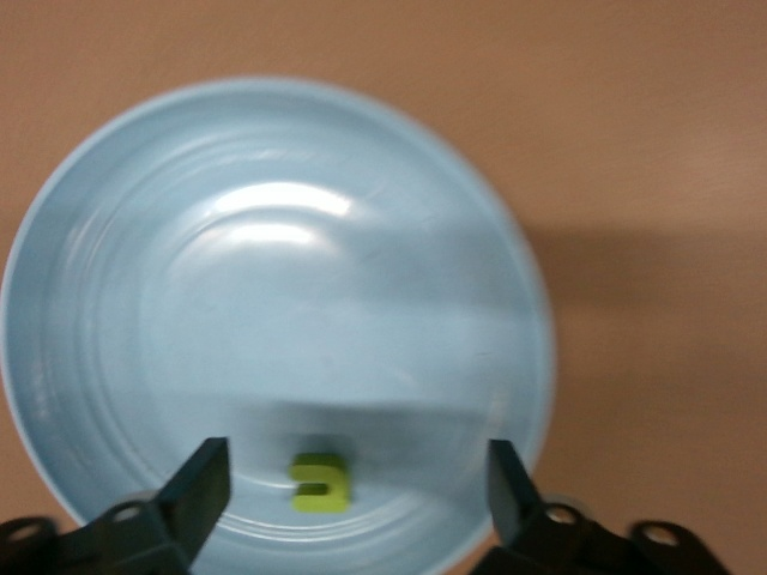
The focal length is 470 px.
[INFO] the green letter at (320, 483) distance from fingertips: 0.034 m
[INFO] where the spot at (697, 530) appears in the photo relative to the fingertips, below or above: below
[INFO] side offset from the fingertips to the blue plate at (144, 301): left: 0.087 m
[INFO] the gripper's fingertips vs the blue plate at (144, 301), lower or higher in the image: lower
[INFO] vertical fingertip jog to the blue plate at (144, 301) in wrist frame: up: 0.057 m
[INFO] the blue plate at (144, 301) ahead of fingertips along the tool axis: 0.025 m
